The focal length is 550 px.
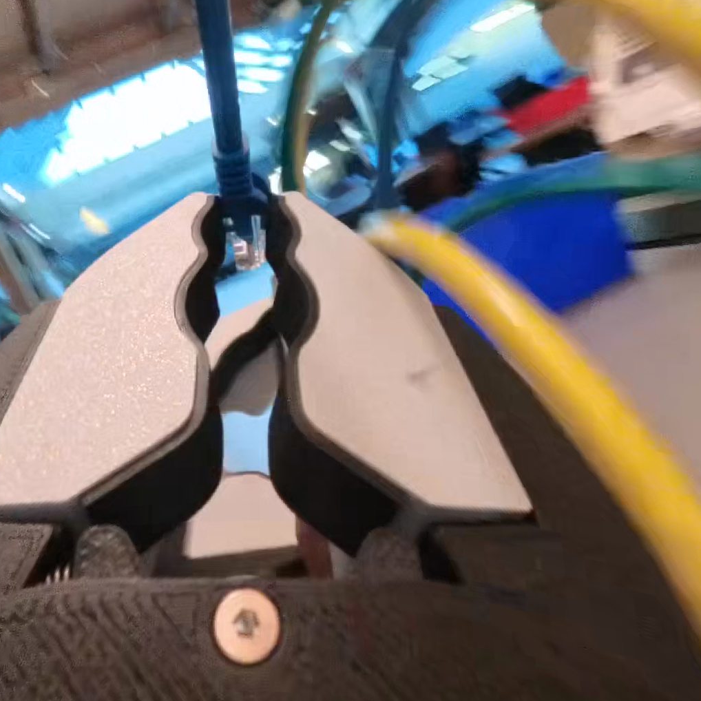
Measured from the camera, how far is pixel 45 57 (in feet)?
13.472

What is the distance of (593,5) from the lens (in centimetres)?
7.7

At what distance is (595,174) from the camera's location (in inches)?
18.32

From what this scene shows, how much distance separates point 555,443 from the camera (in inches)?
3.20

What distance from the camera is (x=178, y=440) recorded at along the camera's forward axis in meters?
0.072

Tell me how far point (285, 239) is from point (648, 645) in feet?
0.272

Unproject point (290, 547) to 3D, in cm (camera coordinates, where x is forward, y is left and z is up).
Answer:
(18.5, 2.2, -5.7)

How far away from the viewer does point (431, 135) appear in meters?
4.220

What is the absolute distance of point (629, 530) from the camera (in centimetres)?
7.3

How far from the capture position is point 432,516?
0.233ft

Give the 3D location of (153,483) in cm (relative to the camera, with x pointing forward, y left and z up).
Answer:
(6.9, 2.5, -1.6)

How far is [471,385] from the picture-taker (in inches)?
3.39

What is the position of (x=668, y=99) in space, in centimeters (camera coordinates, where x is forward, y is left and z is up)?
(41.9, -22.1, 18.6)
